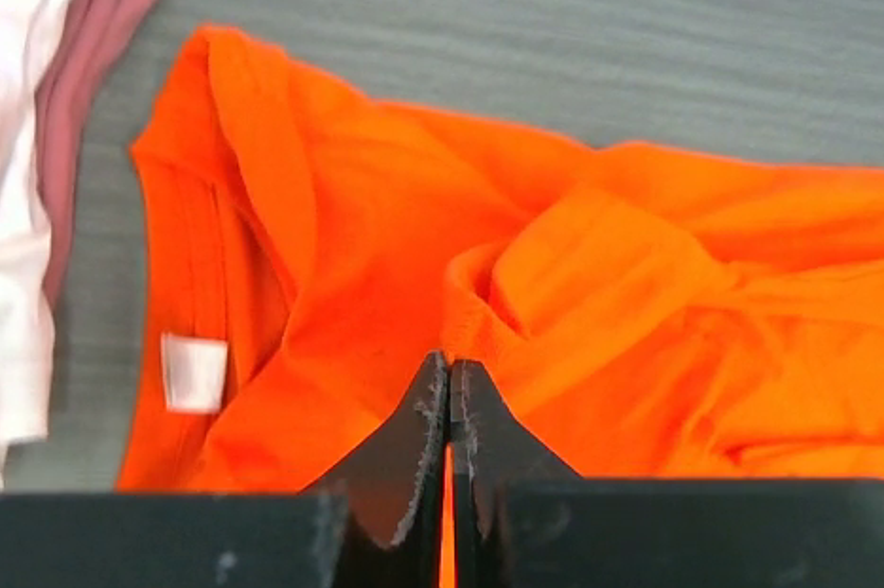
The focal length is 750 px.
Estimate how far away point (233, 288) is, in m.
0.281
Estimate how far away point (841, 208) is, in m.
0.360
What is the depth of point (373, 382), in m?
0.285
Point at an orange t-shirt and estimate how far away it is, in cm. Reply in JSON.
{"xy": [621, 284], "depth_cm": 30.5}
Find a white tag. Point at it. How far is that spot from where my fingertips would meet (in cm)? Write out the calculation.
Where the fingertips would meet: at (454, 378), depth ≈ 14.9 cm
White tag: at (190, 373), depth ≈ 27.1 cm
Forward = object depth − fingertip depth = 27.1 − 14.9 = 12.2 cm
Right of the fingertips ≈ -9.9 cm
Down from the fingertips ≈ 1.3 cm
Total distance = √(forward² + right² + down²) = √(12.2² + (-9.9)² + 1.3²) = 15.8 cm
